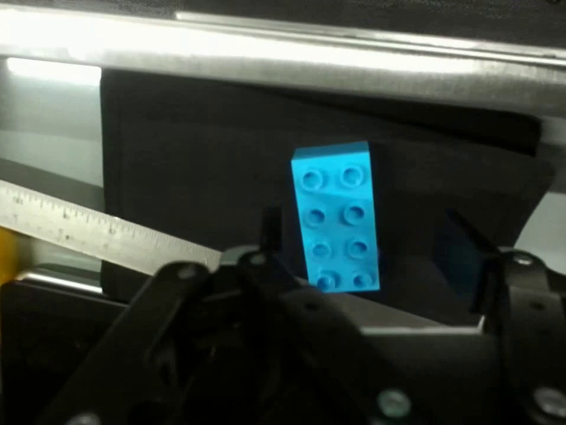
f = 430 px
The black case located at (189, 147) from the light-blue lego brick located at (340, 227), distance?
8.5 cm
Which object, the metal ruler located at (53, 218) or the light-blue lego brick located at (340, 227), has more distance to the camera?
the metal ruler
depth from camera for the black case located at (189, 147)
21.5 cm
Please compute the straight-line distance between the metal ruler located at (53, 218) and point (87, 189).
2.4 cm
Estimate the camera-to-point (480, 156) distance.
19.8 cm
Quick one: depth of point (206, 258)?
22.7 cm
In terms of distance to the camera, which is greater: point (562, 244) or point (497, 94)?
point (562, 244)
